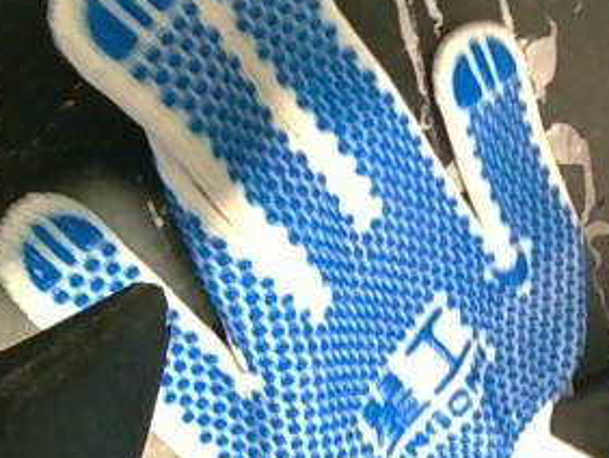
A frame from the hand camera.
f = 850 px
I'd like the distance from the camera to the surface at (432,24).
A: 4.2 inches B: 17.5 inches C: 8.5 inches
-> C
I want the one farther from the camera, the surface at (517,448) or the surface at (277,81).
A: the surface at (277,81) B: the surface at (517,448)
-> B
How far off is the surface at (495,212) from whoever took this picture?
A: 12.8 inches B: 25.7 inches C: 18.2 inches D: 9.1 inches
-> D
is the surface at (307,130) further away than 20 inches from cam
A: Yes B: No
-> B
